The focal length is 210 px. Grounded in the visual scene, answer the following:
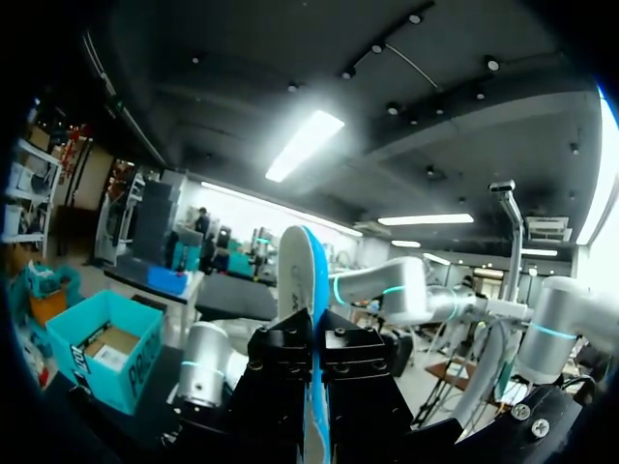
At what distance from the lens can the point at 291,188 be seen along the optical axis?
4.45 metres

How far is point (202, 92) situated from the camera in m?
2.04

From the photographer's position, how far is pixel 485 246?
12.124 ft

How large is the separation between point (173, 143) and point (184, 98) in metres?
1.76

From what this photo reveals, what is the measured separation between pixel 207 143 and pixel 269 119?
71.68 inches

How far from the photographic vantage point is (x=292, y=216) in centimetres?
470.1

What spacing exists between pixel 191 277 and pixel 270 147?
2.59 m

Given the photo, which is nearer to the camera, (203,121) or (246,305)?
(246,305)

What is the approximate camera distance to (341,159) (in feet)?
9.71

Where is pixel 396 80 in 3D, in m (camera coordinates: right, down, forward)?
(0.802, -1.551, 1.458)

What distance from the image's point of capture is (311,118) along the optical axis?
1668 millimetres

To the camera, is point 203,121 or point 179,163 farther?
point 179,163

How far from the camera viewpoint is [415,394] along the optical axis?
4.641 ft

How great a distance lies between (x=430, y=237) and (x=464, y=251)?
3.523 ft

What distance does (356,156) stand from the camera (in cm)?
265.7

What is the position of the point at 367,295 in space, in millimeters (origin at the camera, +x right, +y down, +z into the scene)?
(149, 165, 557)

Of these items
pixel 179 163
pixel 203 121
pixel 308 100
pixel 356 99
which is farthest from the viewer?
pixel 179 163
